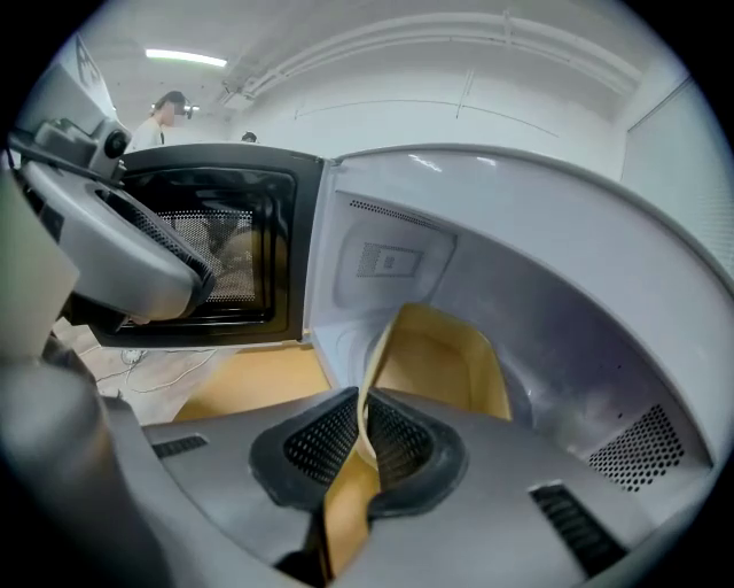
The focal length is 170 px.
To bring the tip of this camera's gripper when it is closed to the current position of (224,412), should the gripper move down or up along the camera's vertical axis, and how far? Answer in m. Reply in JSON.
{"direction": "down", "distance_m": 0.076}

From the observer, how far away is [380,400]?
0.310 feet

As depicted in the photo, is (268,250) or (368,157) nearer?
(368,157)

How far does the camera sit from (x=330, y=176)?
14.1 cm

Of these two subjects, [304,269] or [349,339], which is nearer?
[304,269]

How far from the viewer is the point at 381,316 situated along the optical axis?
0.950ft

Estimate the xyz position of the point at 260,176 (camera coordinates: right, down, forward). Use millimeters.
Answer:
(-93, -108, 119)

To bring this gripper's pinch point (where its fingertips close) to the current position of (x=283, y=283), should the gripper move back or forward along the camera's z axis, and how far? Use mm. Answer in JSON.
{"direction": "forward", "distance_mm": 84}

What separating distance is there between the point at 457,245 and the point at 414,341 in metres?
0.229

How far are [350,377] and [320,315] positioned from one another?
3.54 inches

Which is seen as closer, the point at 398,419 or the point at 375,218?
the point at 398,419

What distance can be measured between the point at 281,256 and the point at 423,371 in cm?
18.8

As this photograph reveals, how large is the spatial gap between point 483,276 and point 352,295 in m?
0.237

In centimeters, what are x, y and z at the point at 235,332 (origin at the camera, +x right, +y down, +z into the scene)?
(-17.1, 4.3, 19.2)

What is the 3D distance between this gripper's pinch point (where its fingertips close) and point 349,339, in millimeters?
130

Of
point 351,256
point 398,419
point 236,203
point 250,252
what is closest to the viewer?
point 398,419

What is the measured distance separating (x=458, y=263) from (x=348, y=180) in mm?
268

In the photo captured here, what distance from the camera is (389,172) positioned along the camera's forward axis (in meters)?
0.089

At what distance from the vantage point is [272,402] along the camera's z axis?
0.175m

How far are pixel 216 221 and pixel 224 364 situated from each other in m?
0.183

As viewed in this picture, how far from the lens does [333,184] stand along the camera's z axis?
5.67 inches

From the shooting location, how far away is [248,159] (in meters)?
0.104

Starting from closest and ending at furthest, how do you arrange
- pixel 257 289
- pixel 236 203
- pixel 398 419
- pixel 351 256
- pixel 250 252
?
pixel 398 419 < pixel 236 203 < pixel 250 252 < pixel 257 289 < pixel 351 256

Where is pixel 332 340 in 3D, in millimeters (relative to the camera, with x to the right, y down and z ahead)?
(-47, 55, 226)

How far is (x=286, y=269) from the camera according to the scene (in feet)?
0.597

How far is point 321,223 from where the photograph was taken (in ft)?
0.537

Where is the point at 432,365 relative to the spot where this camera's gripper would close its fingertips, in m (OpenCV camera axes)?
(0.073, 0.013, 0.055)
